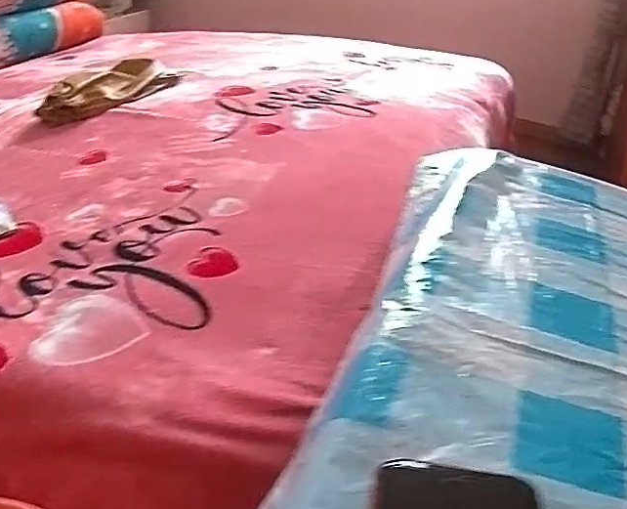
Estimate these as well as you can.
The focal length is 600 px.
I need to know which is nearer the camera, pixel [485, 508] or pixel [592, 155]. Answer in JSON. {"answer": "pixel [485, 508]"}
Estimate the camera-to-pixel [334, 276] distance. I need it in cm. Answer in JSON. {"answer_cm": 55.7}
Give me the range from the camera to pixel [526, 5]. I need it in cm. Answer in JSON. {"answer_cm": 246.2}
